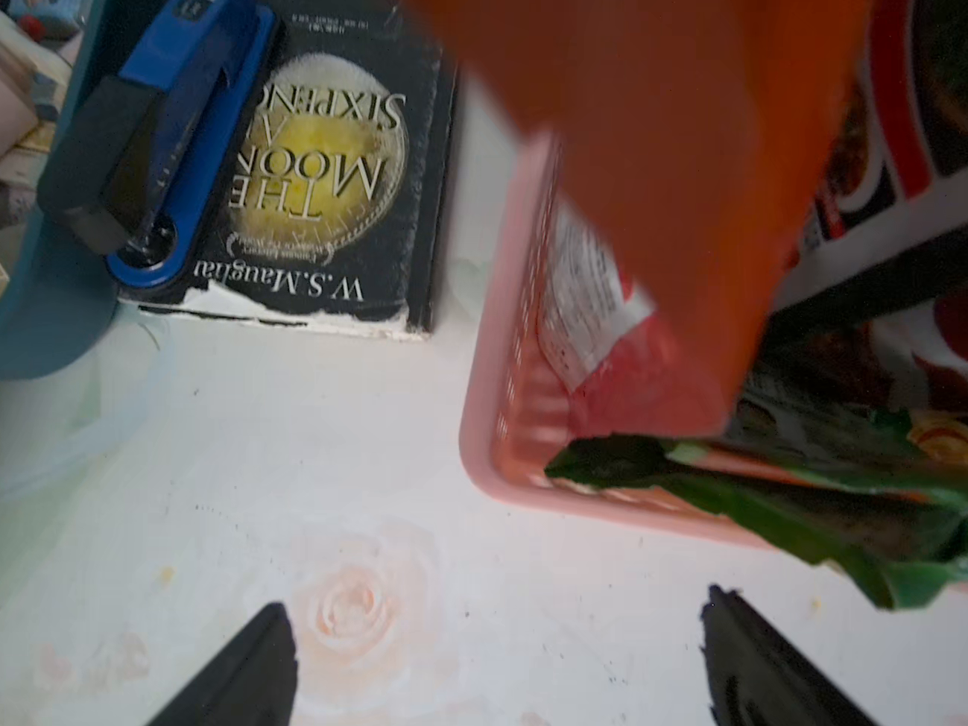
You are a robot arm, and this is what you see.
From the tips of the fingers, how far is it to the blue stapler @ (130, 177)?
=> around 8.3 inches
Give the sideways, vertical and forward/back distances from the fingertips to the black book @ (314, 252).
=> left: 3.4 inches, then up: 0.4 inches, then forward: 6.9 inches
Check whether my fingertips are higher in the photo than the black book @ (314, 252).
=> no
